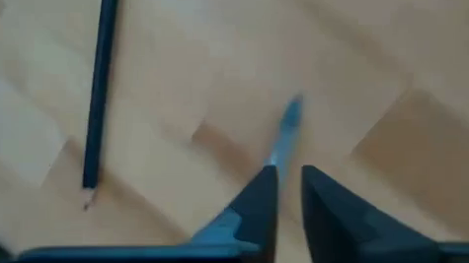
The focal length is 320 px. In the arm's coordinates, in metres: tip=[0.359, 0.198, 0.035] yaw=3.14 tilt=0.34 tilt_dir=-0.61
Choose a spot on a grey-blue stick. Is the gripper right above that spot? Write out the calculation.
Grey-blue stick: pixel (285, 125)
Going straight down, the gripper lands at: (308, 150)
Error right in the image ≈ -0.011 m
Error up in the image ≈ 0.011 m
Image right, in the arm's axes = (cos(yaw), sin(yaw)) = (cos(3.14), sin(3.14)) = (-1.000, 0.002)
Image up, in the arm's axes = (-sin(yaw), cos(yaw)) = (-0.002, -1.000)
Move = error right * image right + error up * image up = -0.011 * (-1.000, 0.002) + 0.011 * (-0.002, -1.000) = (0.011, -0.011) m
Goal = tip + move = (0.359, 0.198) + (0.011, -0.011) = (0.370, 0.187) m
Length of the move = sqrt(0.011^2 + (-0.011)^2) = 0.016 m
Lined up (within 0.02 m)? 0.016 < 0.02, so yes
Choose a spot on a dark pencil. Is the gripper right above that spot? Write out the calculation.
Dark pencil: pixel (103, 64)
Going straight down, the gripper lands at: (308, 150)
Error right in the image ≈ -0.103 m
Error up in the image ≈ 0.039 m
Image right, in the arm's axes = (cos(yaw), sin(yaw)) = (cos(3.14), sin(3.14)) = (-1.000, 0.002)
Image up, in the arm's axes = (-sin(yaw), cos(yaw)) = (-0.002, -1.000)
Move = error right * image right + error up * image up = -0.103 * (-1.000, 0.002) + 0.039 * (-0.002, -1.000) = (0.103, -0.039) m
Goal = tip + move = (0.359, 0.198) + (0.103, -0.039) = (0.462, 0.159) m
Length of the move = sqrt(0.103^2 + (-0.039)^2) = 0.110 m
Lined up (within 0.02 m)? 0.110 >= 0.02, so no
